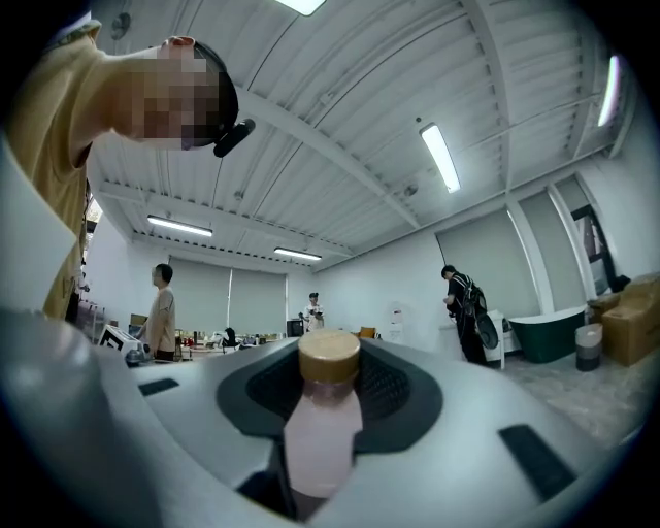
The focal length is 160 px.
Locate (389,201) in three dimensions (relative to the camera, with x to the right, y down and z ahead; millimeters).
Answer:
(894, -899, 2160)

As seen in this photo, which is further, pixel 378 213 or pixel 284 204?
pixel 378 213

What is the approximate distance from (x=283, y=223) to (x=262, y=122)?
182.6cm

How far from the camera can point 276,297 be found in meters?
4.77

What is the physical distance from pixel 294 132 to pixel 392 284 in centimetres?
330.7

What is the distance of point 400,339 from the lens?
2.68 m

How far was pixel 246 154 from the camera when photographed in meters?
1.44

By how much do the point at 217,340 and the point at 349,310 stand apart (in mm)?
3533

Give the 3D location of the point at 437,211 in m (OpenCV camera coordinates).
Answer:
(2.145, -0.986, 2.648)

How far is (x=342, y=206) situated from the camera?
2.55m

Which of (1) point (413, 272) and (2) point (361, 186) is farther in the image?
(1) point (413, 272)

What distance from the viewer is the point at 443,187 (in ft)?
6.84

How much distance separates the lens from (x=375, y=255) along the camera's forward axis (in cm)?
387.2

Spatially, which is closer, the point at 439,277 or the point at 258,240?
the point at 439,277

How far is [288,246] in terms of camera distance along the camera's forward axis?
3.93 m

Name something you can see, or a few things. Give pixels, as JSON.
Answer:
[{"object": "dark bathtub", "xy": [547, 332]}, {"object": "pale pink bottle", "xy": [322, 437]}]

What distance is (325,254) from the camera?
465.0 centimetres

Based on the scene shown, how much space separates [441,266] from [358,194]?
214.9 cm
